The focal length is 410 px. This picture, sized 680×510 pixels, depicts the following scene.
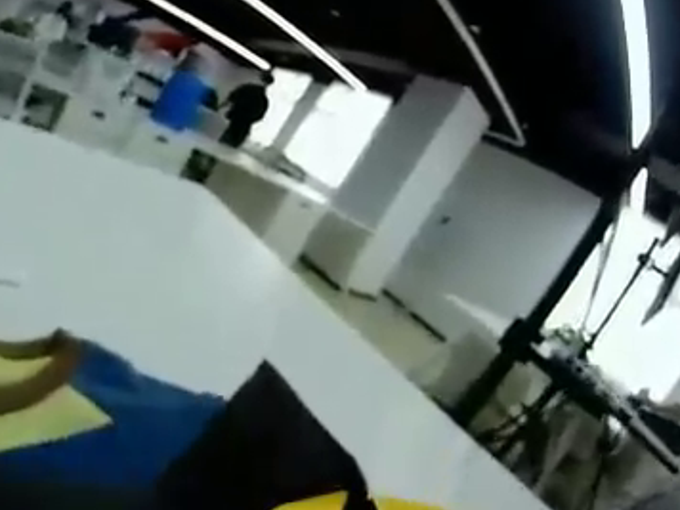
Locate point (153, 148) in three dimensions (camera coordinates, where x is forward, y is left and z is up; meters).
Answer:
(2.030, 1.019, 0.623)

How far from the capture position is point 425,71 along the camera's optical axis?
14.849ft

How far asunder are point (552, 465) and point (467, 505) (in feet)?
5.317

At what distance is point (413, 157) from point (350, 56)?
2.073m

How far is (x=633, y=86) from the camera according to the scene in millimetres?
1885

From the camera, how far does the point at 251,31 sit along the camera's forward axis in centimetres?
578.2

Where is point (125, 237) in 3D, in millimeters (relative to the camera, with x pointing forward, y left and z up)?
(422, 246, 28)

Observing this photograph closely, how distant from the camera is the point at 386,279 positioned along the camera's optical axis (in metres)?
5.060

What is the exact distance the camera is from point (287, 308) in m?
0.511

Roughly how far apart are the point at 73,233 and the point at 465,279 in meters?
4.551

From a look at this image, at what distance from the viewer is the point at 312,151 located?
5.582 m

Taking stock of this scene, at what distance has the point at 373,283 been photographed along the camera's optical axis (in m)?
4.528

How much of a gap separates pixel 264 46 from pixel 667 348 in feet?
22.632

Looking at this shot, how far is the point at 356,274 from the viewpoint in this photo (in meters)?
4.259

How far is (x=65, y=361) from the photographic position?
0.194 m

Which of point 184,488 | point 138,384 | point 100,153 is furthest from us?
point 100,153

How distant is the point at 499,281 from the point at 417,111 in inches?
83.78

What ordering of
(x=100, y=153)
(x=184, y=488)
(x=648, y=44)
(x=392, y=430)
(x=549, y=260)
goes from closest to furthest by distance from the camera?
(x=184, y=488) → (x=392, y=430) → (x=100, y=153) → (x=648, y=44) → (x=549, y=260)

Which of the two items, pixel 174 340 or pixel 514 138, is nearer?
pixel 174 340

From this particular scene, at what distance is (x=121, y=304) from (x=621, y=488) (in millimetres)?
1776

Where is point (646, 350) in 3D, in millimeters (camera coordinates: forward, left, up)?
(3128, -3066, -818)

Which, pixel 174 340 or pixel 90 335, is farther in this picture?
pixel 174 340

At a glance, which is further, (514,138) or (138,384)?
(514,138)
